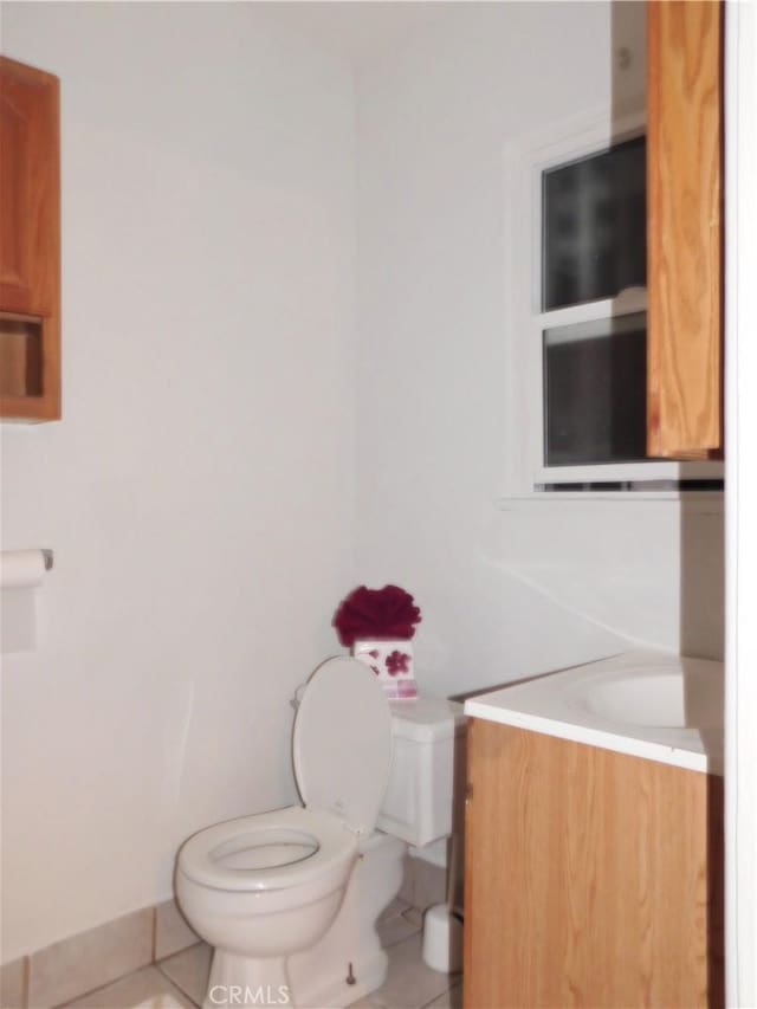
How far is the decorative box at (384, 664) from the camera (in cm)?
217.2
